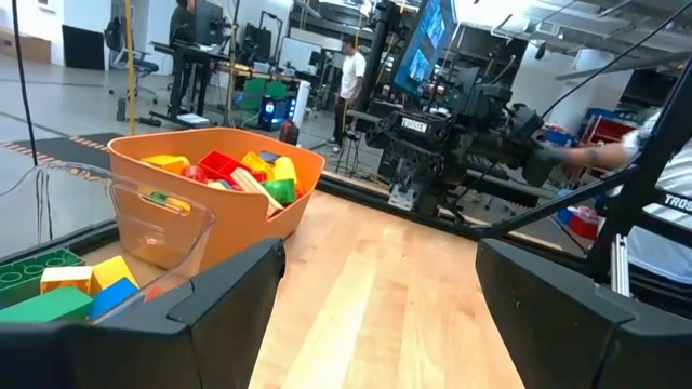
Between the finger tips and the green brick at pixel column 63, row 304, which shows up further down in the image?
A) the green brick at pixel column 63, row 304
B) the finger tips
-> A) the green brick at pixel column 63, row 304
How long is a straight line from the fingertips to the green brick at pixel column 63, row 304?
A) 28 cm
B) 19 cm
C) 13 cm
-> A) 28 cm
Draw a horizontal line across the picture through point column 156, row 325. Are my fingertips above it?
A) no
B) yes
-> B) yes
